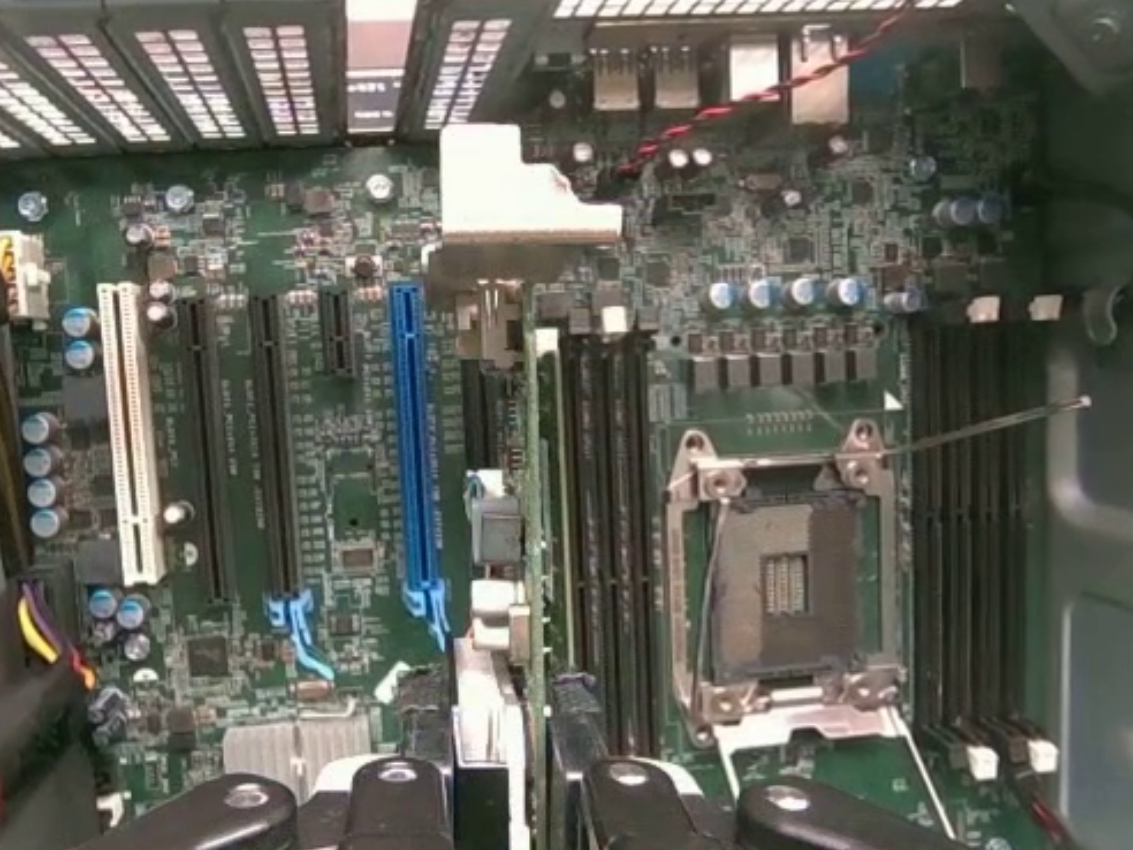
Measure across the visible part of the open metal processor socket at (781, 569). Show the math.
Physical size ~ 8.0 cm
Endpoints: (776, 456), (788, 707)
Apparent size = sqrt((788 - 776)**2 + (707 - 456)**2) = 251 px
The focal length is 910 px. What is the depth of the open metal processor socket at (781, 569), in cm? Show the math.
Depth = focal length * physical size / apparent size = 910 * 8.0 / 251 = 29.0 cm
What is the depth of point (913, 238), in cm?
28.5
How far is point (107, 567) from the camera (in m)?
0.266
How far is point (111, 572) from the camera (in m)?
0.266
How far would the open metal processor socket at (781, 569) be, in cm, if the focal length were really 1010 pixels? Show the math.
Depth = focal length * physical size / apparent size = 1010 * 8.0 / 251 = 32.2 cm
